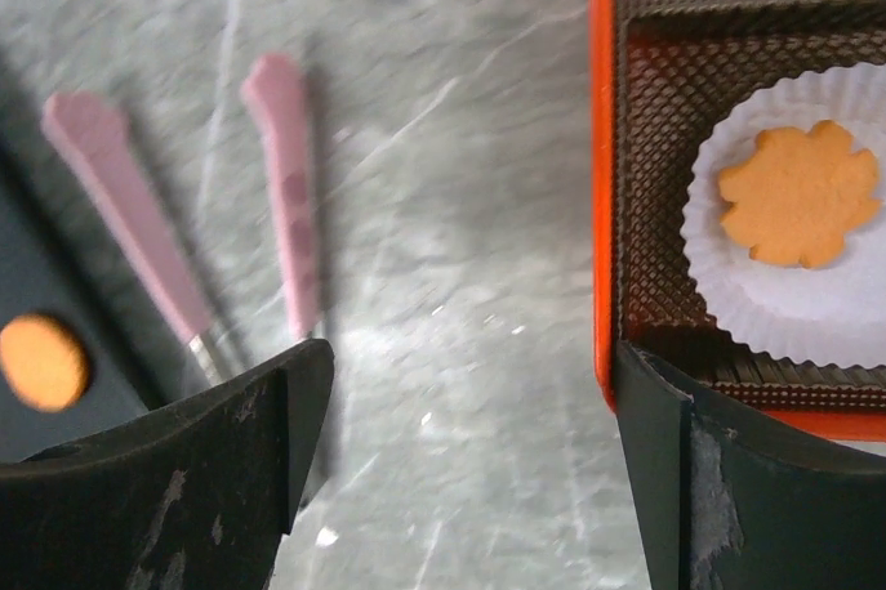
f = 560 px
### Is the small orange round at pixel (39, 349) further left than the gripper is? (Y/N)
Y

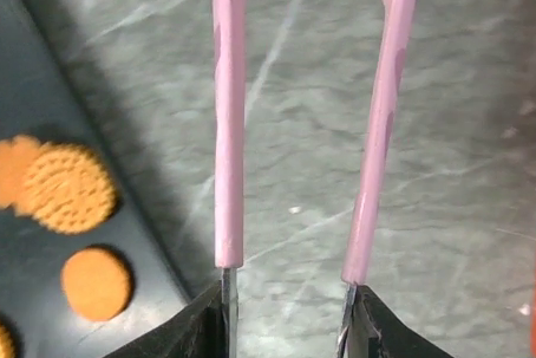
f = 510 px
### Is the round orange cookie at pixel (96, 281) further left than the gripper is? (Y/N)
Y

